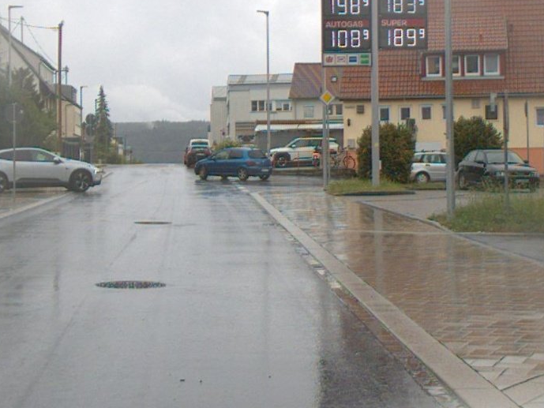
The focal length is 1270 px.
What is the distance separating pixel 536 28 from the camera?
6635cm

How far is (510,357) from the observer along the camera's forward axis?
31.1 feet

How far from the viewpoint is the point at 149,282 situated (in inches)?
583

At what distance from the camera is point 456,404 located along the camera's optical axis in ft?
25.8

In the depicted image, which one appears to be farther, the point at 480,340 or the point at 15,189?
the point at 15,189

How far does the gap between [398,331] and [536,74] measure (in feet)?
182

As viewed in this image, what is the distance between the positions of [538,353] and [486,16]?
59162mm

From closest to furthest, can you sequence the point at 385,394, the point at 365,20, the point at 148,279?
the point at 385,394 < the point at 148,279 < the point at 365,20

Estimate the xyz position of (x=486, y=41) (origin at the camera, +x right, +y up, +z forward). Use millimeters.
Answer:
(10961, 7928, 65247)

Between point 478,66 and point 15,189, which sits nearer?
point 15,189

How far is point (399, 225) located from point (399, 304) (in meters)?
11.2

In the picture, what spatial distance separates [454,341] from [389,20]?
3161 cm

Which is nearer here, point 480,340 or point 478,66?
point 480,340

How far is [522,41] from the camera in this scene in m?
66.1

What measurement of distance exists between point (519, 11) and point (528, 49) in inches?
101

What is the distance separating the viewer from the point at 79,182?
45.4m

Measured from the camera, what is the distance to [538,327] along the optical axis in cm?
1091

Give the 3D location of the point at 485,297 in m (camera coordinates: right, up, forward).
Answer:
(2.18, -0.90, 13.11)

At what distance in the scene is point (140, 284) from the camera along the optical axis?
15.0 metres

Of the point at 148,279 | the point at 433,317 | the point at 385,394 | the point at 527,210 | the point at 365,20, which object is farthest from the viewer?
the point at 365,20

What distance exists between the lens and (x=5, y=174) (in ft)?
146

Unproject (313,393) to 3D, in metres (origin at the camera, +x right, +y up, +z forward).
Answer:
(0.26, -1.15, 8.19)

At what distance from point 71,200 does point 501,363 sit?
37.1 meters
